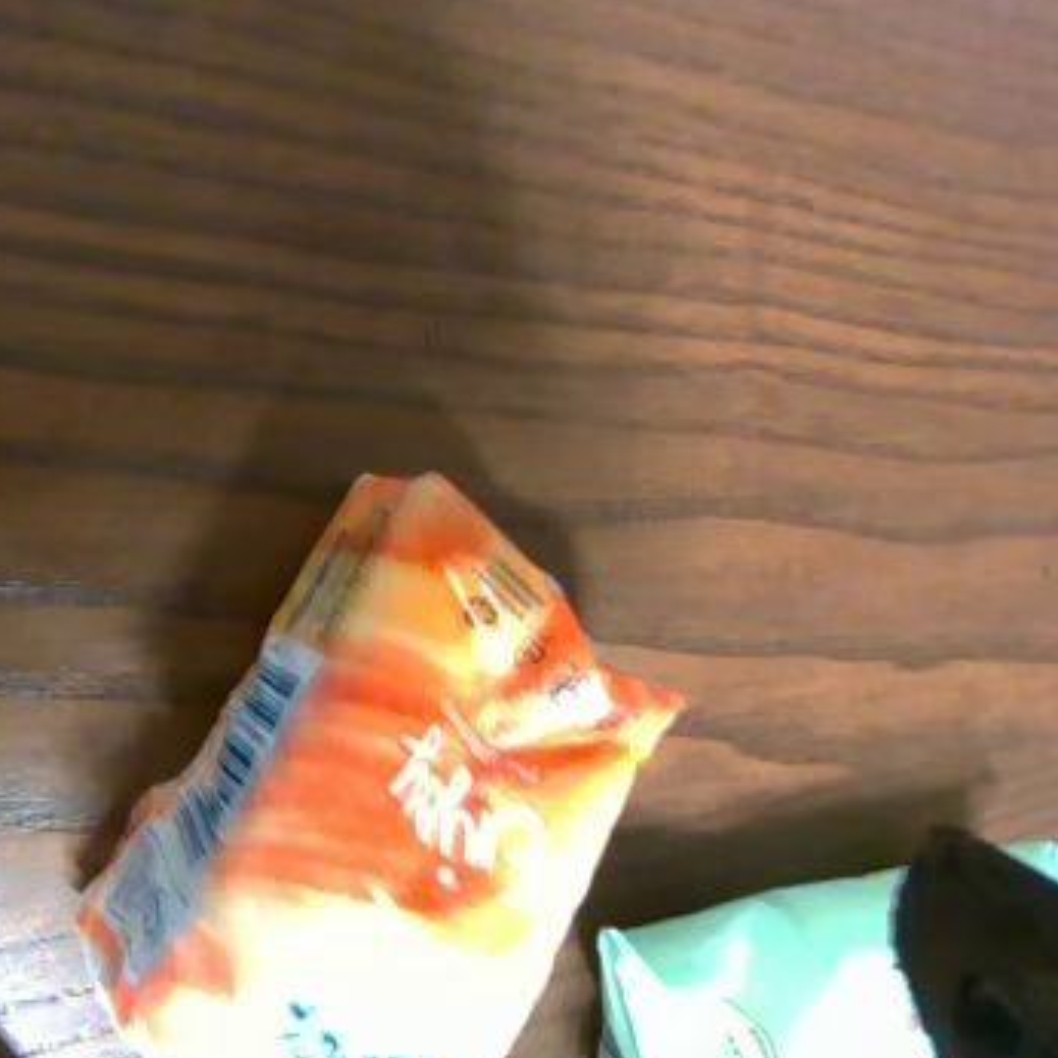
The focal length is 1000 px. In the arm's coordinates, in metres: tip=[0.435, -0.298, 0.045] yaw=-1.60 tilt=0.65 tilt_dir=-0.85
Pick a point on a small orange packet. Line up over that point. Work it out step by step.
Small orange packet: pixel (331, 900)
Going straight down, the gripper lands at: (339, 825)
Gap right in the image ≈ -0.001 m
Gap up in the image ≈ -0.009 m
Image right, in the arm's axes = (cos(yaw), sin(yaw)) = (cos(-1.60), sin(-1.60)) = (-0.029, -1.000)
Image up, in the arm's axes = (-sin(yaw), cos(yaw)) = (1.000, -0.029)
Move = gap right · image right + gap up · image up = -0.001 · (-0.029, -1.000) + (-0.009) · (1.000, -0.029) = (-0.009, 0.001) m
New position = tip + move = (0.435, -0.298) + (-0.009, 0.001) = (0.426, -0.297) m
Length of the move = √((-0.009)² + 0.001²) = 0.009 m
Lined up to begin with (within 0.02 m)? 0.009 < 0.02, so yes
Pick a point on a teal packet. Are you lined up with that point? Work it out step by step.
Teal packet: pixel (750, 989)
Going straight down, the gripper lands at: (339, 825)
Gap right in the image ≈ 0.075 m
Gap up in the image ≈ -0.040 m
Image right, in the arm's axes = (cos(yaw), sin(yaw)) = (cos(-1.60), sin(-1.60)) = (-0.029, -1.000)
Image up, in the arm's axes = (-sin(yaw), cos(yaw)) = (1.000, -0.029)
Move = gap right · image right + gap up · image up = 0.075 · (-0.029, -1.000) + (-0.040) · (1.000, -0.029) = (-0.042, -0.074) m
New position = tip + move = (0.435, -0.298) + (-0.042, -0.074) = (0.393, -0.372) m
Length of the move = √((-0.042)² + (-0.074)²) = 0.085 m
Lined up (within 0.02 m)? 0.085 ≥ 0.02, so no
